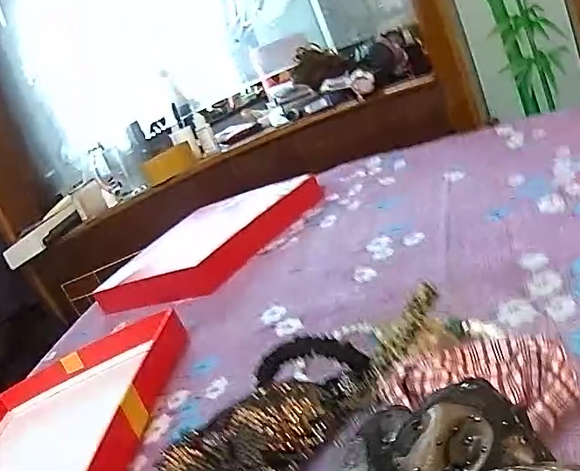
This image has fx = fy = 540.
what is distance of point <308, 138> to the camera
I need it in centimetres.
94.5 cm
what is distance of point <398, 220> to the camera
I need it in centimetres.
50.7 cm
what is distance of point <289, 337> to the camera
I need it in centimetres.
37.9 cm
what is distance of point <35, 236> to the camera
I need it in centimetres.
128.7 cm
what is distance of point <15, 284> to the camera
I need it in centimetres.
143.1 cm
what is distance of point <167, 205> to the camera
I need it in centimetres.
109.7 cm
